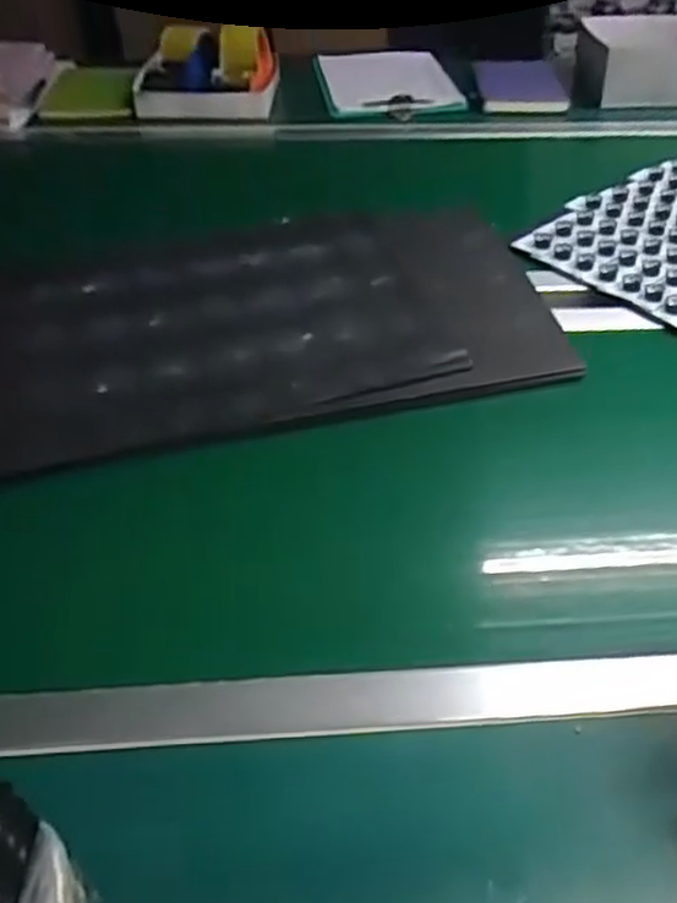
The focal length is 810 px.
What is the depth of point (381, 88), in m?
1.383
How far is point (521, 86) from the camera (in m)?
1.355
